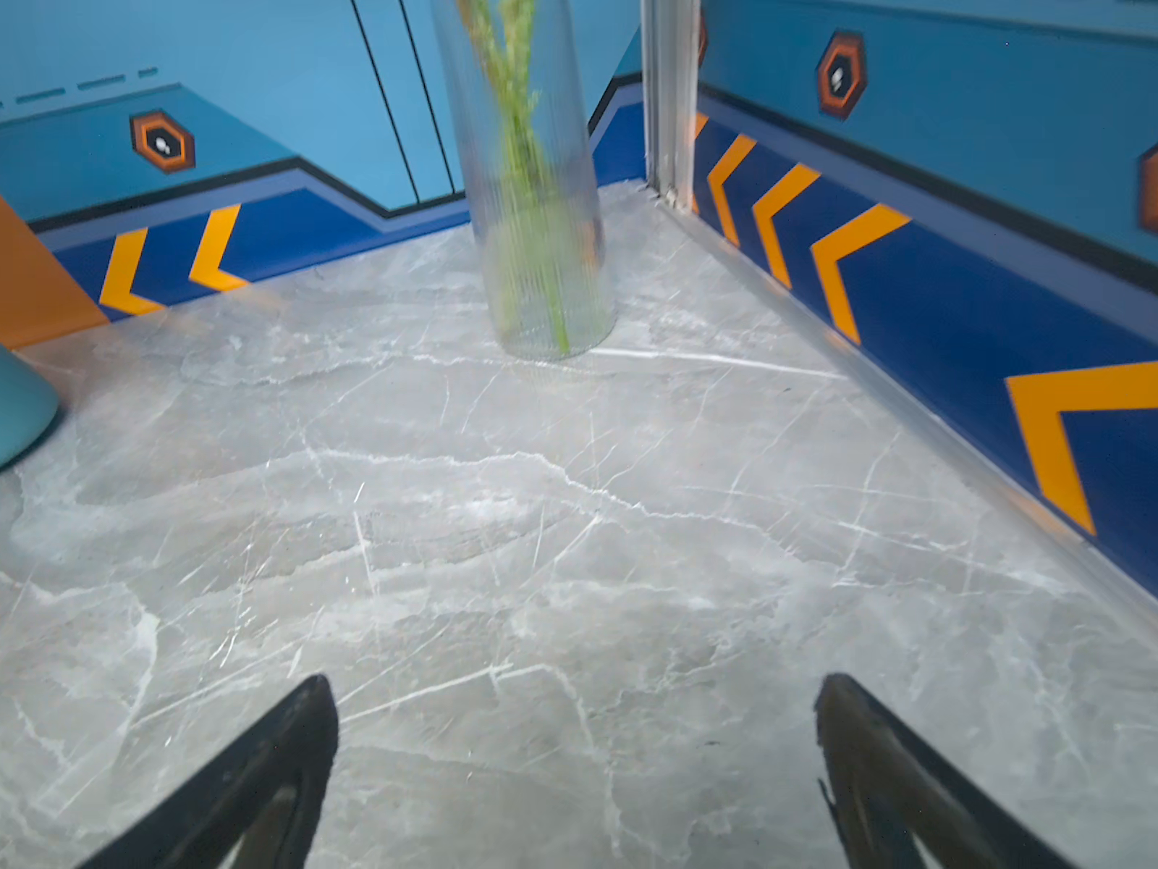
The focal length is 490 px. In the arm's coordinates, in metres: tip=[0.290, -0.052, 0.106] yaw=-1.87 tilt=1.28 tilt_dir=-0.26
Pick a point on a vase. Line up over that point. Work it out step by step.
Vase: at (502, 40)
Where the gripper would land: (610, 807)
Error right in the picture ≈ -0.022 m
Error up in the picture ≈ 0.256 m
Picture right, in the arm's axes = (cos(yaw), sin(yaw)) = (cos(-1.87), sin(-1.87)) = (-0.295, -0.956)
Picture up, in the arm's axes = (-sin(yaw), cos(yaw)) = (0.956, -0.295)
Move = error right × picture right + error up × picture up = -0.022 × (-0.295, -0.956) + 0.256 × (0.956, -0.295) = (0.251, -0.054) m
Target = tip + move = (0.290, -0.052) + (0.251, -0.054) = (0.541, -0.106) m
Length of the move = √(0.251² + (-0.054)²) = 0.257 m
Lined up already (within 0.02 m)? 0.257 ≥ 0.02, so no
